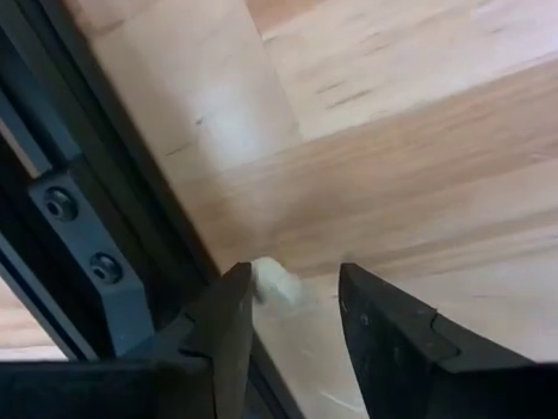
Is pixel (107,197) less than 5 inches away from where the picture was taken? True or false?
True

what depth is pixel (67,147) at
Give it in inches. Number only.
3.6

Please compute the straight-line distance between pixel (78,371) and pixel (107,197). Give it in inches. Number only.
2.8

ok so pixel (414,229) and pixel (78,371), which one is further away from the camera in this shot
pixel (414,229)

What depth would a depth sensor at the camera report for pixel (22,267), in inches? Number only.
4.9

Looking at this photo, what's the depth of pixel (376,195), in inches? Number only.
3.8

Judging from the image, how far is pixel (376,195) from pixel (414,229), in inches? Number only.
0.5

